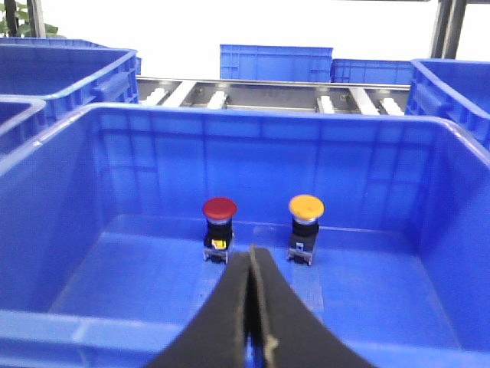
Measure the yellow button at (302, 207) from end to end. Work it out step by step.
Physical span ~ 3.8 cm
Edges: (289, 207), (324, 207)
Apparent span = 324 - 289 = 35 px
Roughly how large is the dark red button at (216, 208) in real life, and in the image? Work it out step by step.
Physical span ~ 3.8 cm
Edges: (203, 208), (236, 208)
Apparent span = 236 - 203 = 33 px
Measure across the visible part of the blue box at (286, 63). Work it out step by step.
Physical span ~ 41.7 cm
Edges: (221, 61), (330, 65)
Apparent span = sqrt((330 - 221)**2 + (65 - 61)**2) = 109 px
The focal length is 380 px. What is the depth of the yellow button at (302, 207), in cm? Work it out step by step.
Distance from the camera = focal length * physical span / apparent span = 380 * 3.8 / 35 = 41.3 cm
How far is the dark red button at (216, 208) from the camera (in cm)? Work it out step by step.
Distance from the camera = focal length * physical span / apparent span = 380 * 3.8 / 33 = 43.8 cm
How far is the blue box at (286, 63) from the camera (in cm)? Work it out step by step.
Distance from the camera = focal length * physical span / apparent span = 380 * 41.7 / 109 = 145.4 cm
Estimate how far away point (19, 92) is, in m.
0.813
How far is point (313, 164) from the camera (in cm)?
46.6
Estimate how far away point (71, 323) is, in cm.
18.4
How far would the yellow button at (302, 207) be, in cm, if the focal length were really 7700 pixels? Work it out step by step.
Distance from the camera = focal length * physical span / apparent span = 7700 * 3.8 / 35 = 836.0 cm
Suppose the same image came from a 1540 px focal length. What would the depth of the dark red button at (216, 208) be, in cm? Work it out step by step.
Distance from the camera = focal length * physical span / apparent span = 1540 * 3.8 / 33 = 177.3 cm
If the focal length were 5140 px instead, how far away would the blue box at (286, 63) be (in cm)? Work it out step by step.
Distance from the camera = focal length * physical span / apparent span = 5140 * 41.7 / 109 = 1966.4 cm
